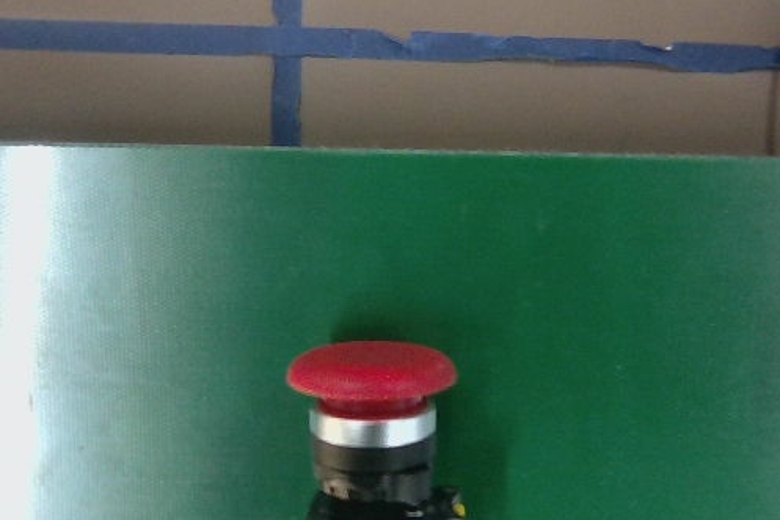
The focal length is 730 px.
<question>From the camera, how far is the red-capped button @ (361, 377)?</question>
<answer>16.8 centimeters or so.</answer>
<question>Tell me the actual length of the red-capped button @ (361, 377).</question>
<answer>Estimated 4.0 centimeters.</answer>
